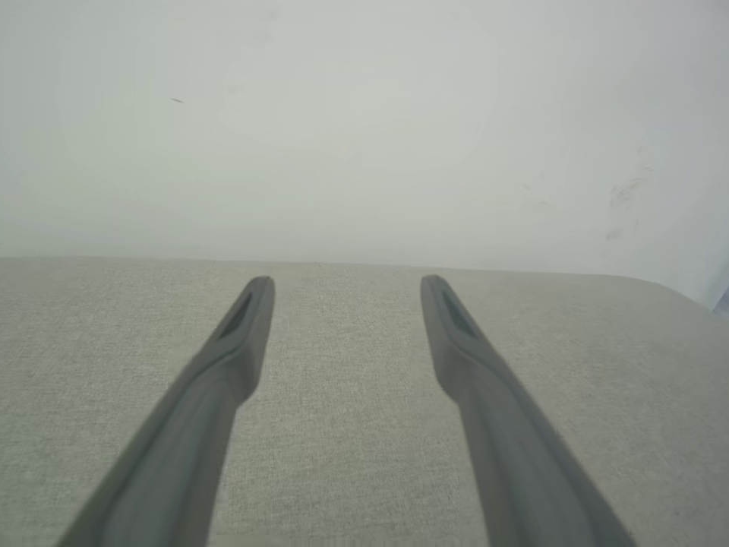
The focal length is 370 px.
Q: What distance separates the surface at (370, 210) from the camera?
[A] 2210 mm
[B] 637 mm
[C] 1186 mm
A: [B]
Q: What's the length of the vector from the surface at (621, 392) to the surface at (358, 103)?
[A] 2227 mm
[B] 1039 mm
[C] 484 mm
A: [C]
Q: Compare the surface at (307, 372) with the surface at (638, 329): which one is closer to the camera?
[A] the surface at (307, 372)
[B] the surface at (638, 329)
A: [A]
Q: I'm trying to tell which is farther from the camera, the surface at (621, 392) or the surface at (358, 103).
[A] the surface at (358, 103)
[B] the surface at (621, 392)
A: [A]
